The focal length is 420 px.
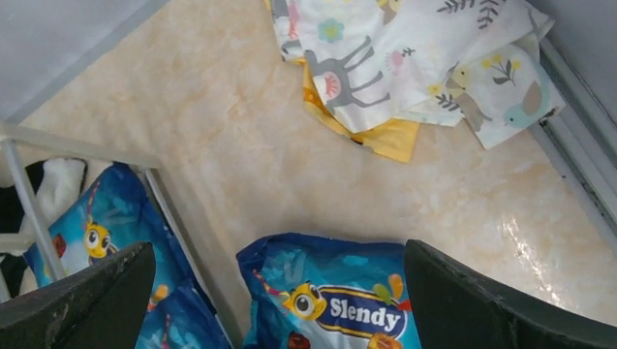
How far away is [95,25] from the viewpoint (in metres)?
0.546

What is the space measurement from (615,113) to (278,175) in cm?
30.7

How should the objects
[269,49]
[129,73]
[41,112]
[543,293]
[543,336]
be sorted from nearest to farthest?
1. [543,336]
2. [543,293]
3. [269,49]
4. [129,73]
5. [41,112]

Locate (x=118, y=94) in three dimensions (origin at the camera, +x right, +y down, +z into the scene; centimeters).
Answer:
(-24.3, -10.2, 52.8)

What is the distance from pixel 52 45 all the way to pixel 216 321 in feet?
1.414

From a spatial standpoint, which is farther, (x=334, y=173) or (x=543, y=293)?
(x=334, y=173)

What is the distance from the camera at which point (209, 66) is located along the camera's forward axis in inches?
19.25

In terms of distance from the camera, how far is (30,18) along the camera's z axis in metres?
0.499

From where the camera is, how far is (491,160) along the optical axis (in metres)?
0.380

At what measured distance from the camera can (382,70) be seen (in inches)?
15.93

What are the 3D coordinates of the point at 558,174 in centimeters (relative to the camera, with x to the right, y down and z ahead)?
(21.1, 0.0, 36.2)

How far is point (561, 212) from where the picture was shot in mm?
357

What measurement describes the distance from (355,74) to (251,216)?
0.182 m

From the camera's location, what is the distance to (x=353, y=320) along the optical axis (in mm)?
342

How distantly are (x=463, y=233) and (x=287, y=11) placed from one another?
0.890ft

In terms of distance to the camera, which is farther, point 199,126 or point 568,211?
point 199,126

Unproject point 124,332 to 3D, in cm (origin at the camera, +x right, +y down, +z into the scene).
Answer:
(-5.2, 4.5, 11.5)

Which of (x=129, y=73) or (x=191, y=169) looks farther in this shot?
(x=129, y=73)

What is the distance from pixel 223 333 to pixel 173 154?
21.7 centimetres

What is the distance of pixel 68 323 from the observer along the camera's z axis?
0.281ft

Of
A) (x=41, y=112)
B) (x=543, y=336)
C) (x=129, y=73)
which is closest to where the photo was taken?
(x=543, y=336)

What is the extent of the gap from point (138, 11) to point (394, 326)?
0.484 metres

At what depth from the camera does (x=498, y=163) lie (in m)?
0.378
